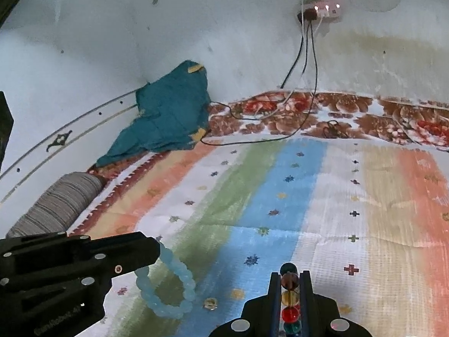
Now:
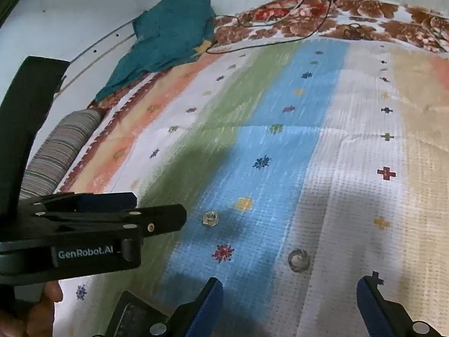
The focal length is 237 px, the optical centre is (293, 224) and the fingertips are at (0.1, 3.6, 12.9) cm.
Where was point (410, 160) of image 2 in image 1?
[371, 257]
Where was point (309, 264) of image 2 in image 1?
out of view
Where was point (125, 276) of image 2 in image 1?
out of view
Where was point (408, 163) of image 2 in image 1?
[369, 259]
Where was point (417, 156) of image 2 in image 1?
[377, 253]
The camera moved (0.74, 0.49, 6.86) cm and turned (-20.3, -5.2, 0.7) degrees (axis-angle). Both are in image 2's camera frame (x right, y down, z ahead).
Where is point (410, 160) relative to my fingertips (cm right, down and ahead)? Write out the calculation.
Same point in image 1: (371, 257)
Lens distortion: too large to triangulate
Estimated depth: about 23.6 cm
Right of the camera: about 13.2 cm
Down from the camera: about -7.2 cm
From the fingertips = (right, down, depth) - fingertips = (13.2, -7.2, 23.6) - (0.1, 3.6, 12.9) = (13.1, -10.8, 10.7) cm
Would the fingertips close on that exact spot? no
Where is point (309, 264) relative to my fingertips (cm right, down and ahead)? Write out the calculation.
Same point in image 1: out of view, so can't triangulate
Estimated depth: about 20.2 cm
Right of the camera = (x - centre x) * depth / focal length = (309 - 293) * 20.2 / 237 = 1.4 cm
Down from the camera = (y - centre y) * depth / focal length = (264 - 224) * 20.2 / 237 = 3.4 cm
From the fingertips = (right, down, depth) - fingertips = (1.4, 3.4, 20.2) - (0.1, 3.6, 12.9) = (1.3, -0.2, 7.3) cm
Would the fingertips close on that exact spot? no
